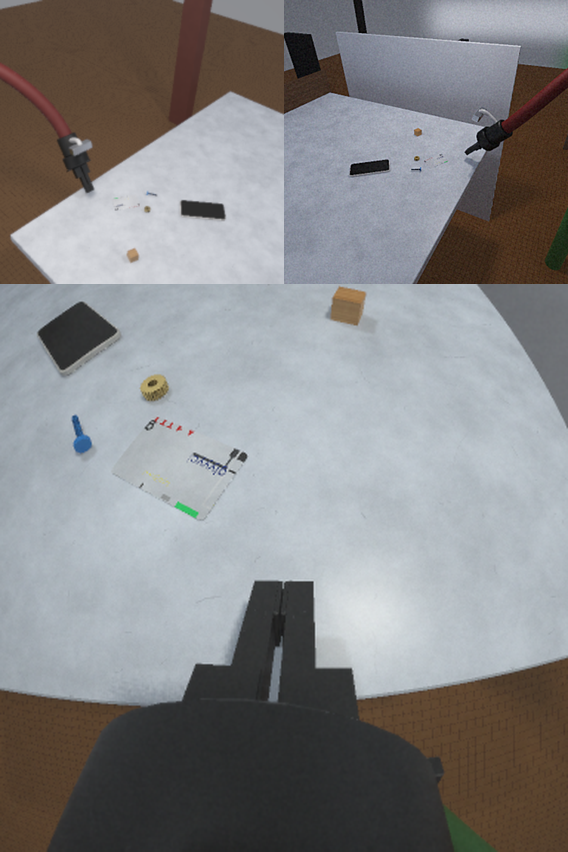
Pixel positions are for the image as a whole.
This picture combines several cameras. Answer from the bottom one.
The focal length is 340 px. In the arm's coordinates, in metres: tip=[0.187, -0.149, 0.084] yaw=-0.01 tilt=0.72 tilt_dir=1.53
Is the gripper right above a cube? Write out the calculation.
Cube: pixel (348, 305)
Spot straight below the gripper: (285, 606)
Error right in the image ~ 0.046 m
Error up in the image ~ 0.252 m
Image right, in the arm's axes = (cos(yaw), sin(yaw)) = (cos(-0.01), sin(-0.01)) = (1.000, -0.010)
Image up, in the arm's axes = (-sin(yaw), cos(yaw)) = (0.010, 1.000)
Move = error right * image right + error up * image up = 0.046 * (1.000, -0.010) + 0.252 * (0.010, 1.000) = (0.049, 0.252) m
Target = tip + move = (0.187, -0.149) + (0.049, 0.252) = (0.236, 0.103) m
Distance to move = sqrt(0.049**2 + 0.252**2) = 0.257 m
Lined up (within 0.02 m)? 0.257 >= 0.02, so no
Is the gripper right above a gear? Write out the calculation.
Gear: pixel (154, 388)
Spot straight below the gripper: (285, 606)
Error right in the image ~ -0.105 m
Error up in the image ~ 0.159 m
Image right, in the arm's axes = (cos(yaw), sin(yaw)) = (cos(-0.01), sin(-0.01)) = (1.000, -0.010)
Image up, in the arm's axes = (-sin(yaw), cos(yaw)) = (0.010, 1.000)
Move = error right * image right + error up * image up = -0.105 * (1.000, -0.010) + 0.159 * (0.010, 1.000) = (-0.103, 0.160) m
Target = tip + move = (0.187, -0.149) + (-0.103, 0.160) = (0.084, 0.011) m
Distance to move = sqrt((-0.103)**2 + 0.160**2) = 0.190 m
Lined up (within 0.02 m)? 0.190 >= 0.02, so no
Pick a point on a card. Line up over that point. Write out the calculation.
Card: pixel (179, 466)
Spot straight below the gripper: (285, 606)
Error right in the image ~ -0.073 m
Error up in the image ~ 0.090 m
Image right, in the arm's axes = (cos(yaw), sin(yaw)) = (cos(-0.01), sin(-0.01)) = (1.000, -0.010)
Image up, in the arm's axes = (-sin(yaw), cos(yaw)) = (0.010, 1.000)
Move = error right * image right + error up * image up = -0.073 * (1.000, -0.010) + 0.090 * (0.010, 1.000) = (-0.072, 0.091) m
Target = tip + move = (0.187, -0.149) + (-0.072, 0.091) = (0.115, -0.058) m
Distance to move = sqrt((-0.072)**2 + 0.091**2) = 0.116 m
Already lined up (within 0.02 m)? 0.116 >= 0.02, so no
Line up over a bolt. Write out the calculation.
Bolt: pixel (81, 441)
Spot straight below the gripper: (285, 606)
Error right in the image ~ -0.154 m
Error up in the image ~ 0.112 m
Image right, in the arm's axes = (cos(yaw), sin(yaw)) = (cos(-0.01), sin(-0.01)) = (1.000, -0.010)
Image up, in the arm's axes = (-sin(yaw), cos(yaw)) = (0.010, 1.000)
Move = error right * image right + error up * image up = -0.154 * (1.000, -0.010) + 0.112 * (0.010, 1.000) = (-0.153, 0.114) m
Target = tip + move = (0.187, -0.149) + (-0.153, 0.114) = (0.034, -0.035) m
Distance to move = sqrt((-0.153)**2 + 0.114**2) = 0.191 m
Already lined up (within 0.02 m)? 0.191 >= 0.02, so no
